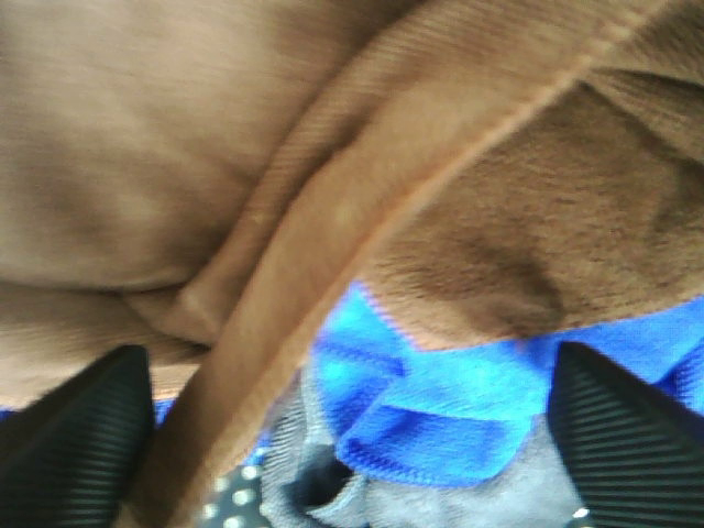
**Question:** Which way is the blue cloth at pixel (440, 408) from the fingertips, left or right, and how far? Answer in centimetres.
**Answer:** 2.6 centimetres to the right

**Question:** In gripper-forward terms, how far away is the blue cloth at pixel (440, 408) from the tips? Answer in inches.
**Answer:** 0.9 inches

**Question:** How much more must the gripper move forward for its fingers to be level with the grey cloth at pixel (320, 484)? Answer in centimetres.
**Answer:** 4.1 centimetres

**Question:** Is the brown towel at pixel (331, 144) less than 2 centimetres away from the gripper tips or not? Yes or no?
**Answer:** no

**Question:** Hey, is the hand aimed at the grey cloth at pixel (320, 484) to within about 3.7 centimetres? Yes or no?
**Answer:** no

